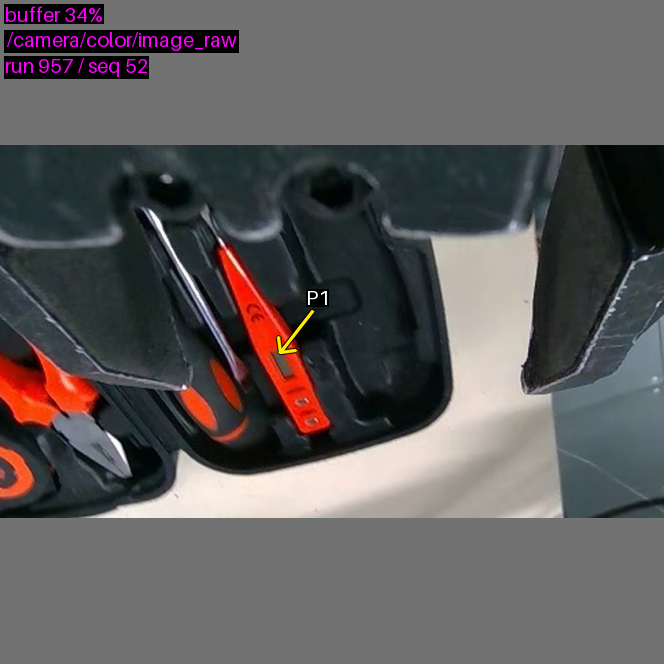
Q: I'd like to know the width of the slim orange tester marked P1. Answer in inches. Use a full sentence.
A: Measured across, the slim orange tester marked P1 comes to 0.7 inches.
